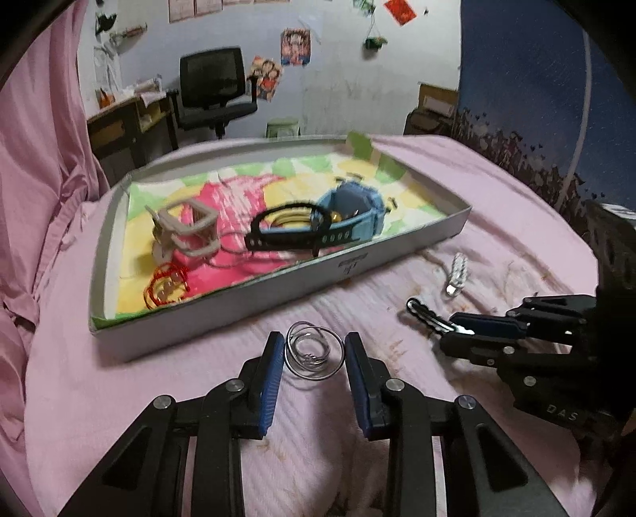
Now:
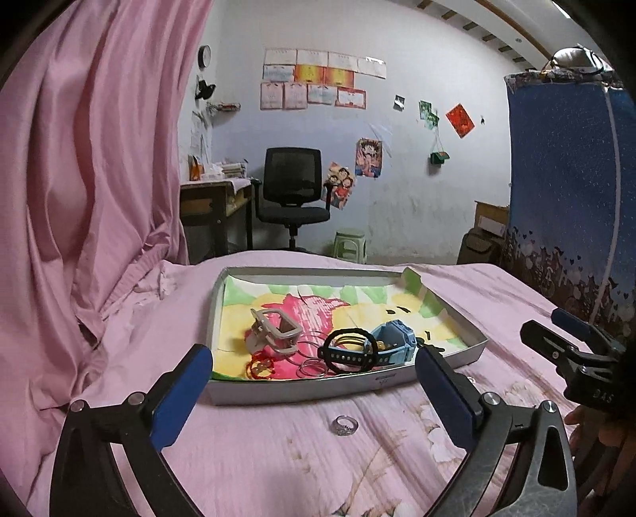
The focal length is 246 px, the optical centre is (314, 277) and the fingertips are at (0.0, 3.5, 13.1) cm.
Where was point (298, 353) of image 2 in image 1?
[222, 251]
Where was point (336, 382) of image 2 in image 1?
[281, 280]
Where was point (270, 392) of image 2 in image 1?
[182, 320]
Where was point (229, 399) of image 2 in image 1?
[134, 348]
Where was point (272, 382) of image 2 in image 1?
[183, 304]
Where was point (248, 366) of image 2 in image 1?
[148, 290]
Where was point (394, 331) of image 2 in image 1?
[351, 195]
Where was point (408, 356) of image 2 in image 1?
[377, 227]
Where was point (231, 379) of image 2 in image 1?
[128, 319]
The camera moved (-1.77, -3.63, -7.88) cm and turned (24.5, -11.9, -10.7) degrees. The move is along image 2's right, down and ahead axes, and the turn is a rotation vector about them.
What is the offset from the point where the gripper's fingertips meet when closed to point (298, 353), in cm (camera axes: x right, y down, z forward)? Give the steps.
Match in image 1: (222, 251)
Lens distortion: too large to triangulate
Estimated depth ~ 26.9 cm
Right of the camera ~ -1.8 cm
Down from the camera ~ 8.7 cm
Offset = (right, down, depth) - fingertips = (-1.8, 8.7, 26.9) - (0.0, 3.5, 13.1) = (-1.8, 5.2, 13.8) cm
If I closed now, would that point be between the fingertips? no
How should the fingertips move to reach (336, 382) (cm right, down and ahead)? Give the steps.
Match in image 1: (281, 280)
Lens distortion: too large to triangulate
Estimated depth ~ 20.0 cm
Right of the camera ~ 2.0 cm
Down from the camera ~ 9.2 cm
Offset = (right, down, depth) - fingertips = (2.0, 9.2, 20.0) - (0.0, 3.5, 13.1) = (2.0, 5.7, 6.9) cm
If I closed now, would that point be between the fingertips? no
